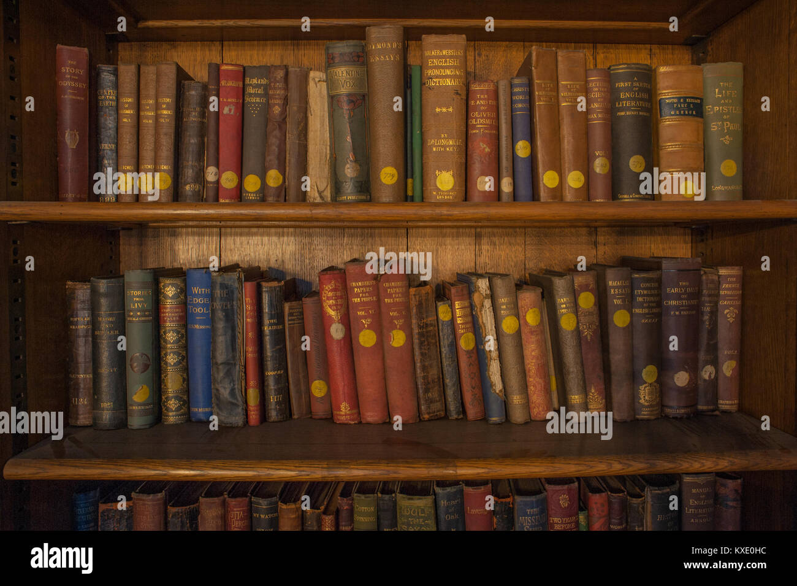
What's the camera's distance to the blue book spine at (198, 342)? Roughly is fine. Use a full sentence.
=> In this image, the depth of the blue book spine at (198, 342) is roughly 77 cm.
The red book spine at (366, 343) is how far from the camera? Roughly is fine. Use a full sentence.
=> The distance from the camera to the red book spine at (366, 343) is 76 cm.
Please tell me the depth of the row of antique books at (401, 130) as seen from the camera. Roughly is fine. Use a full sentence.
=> From where the picture was taken, the row of antique books at (401, 130) is about 74 cm away.
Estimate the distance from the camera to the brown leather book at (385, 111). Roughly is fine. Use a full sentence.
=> The estimated depth of the brown leather book at (385, 111) from the camera is 73 cm.
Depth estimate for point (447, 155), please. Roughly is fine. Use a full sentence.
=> Point (447, 155) sits 74 cm from the camera.
